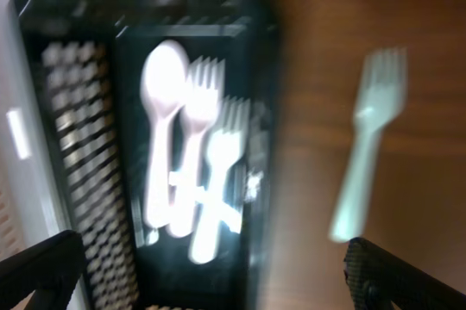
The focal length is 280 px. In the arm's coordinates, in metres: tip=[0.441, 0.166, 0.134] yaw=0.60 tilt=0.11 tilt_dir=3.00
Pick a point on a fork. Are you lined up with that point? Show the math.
Fork: pixel (227, 141)
Going straight down, the gripper lands at: (227, 137)
Gap right in the image: about 0.001 m
Gap up in the image: about -0.003 m
Image right, in the arm's axes = (cos(yaw), sin(yaw)) = (cos(0.60), sin(0.60)) = (0.825, 0.565)
Image up, in the arm's axes = (-sin(yaw), cos(yaw)) = (-0.565, 0.825)
Move = gap right * image right + gap up * image up = 0.001 * (0.825, 0.565) + (-0.003) * (-0.565, 0.825) = (0.003, -0.002) m
New position = tip + move = (0.441, 0.166) + (0.003, -0.002) = (0.444, 0.164) m
Distance to move = sqrt(0.003^2 + (-0.002)^2) = 0.004 m
Lined up (within 0.02 m)? 0.004 < 0.02, so yes
